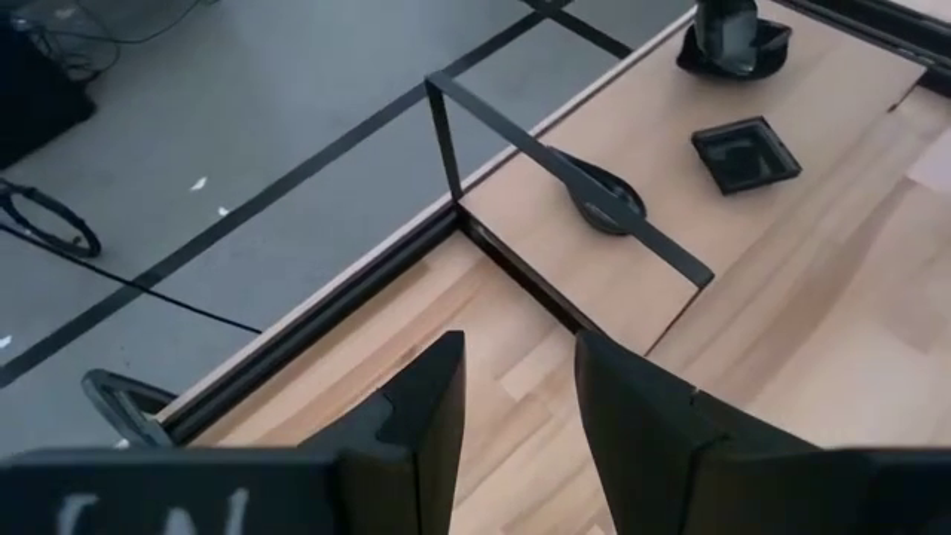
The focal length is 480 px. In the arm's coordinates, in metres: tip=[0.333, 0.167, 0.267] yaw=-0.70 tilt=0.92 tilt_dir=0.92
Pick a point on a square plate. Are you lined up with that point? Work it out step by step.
Square plate: at (748, 158)
Spot straight below the gripper: (523, 509)
Gap right in the image ≈ 0.193 m
Gap up in the image ≈ 0.242 m
Image right, in the arm's axes = (cos(yaw), sin(yaw)) = (cos(-0.70), sin(-0.70)) = (0.765, -0.644)
Image up, in the arm's axes = (-sin(yaw), cos(yaw)) = (0.644, 0.765)
Move = gap right × image right + gap up × image up = 0.193 × (0.765, -0.644) + 0.242 × (0.644, 0.765) = (0.303, 0.061) m
New position = tip + move = (0.333, 0.167) + (0.303, 0.061) = (0.636, 0.228) m
Length of the move = √(0.303² + 0.061²) = 0.309 m
Lined up (within 0.02 m)? 0.309 ≥ 0.02, so no
